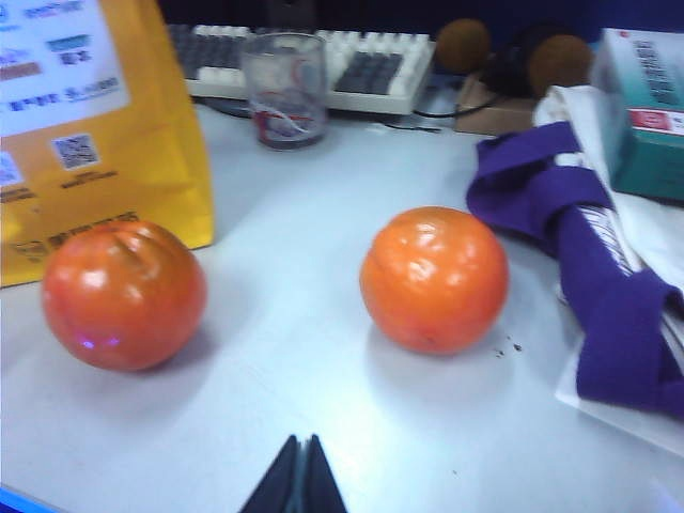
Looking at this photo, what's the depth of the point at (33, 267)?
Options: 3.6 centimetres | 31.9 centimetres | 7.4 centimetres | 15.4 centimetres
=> 31.9 centimetres
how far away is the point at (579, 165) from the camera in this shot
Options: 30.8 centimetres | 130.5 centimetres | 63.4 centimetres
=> 30.8 centimetres
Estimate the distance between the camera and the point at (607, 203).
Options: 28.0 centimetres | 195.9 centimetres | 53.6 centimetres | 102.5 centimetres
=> 28.0 centimetres
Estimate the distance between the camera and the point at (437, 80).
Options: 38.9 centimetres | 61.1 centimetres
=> 61.1 centimetres
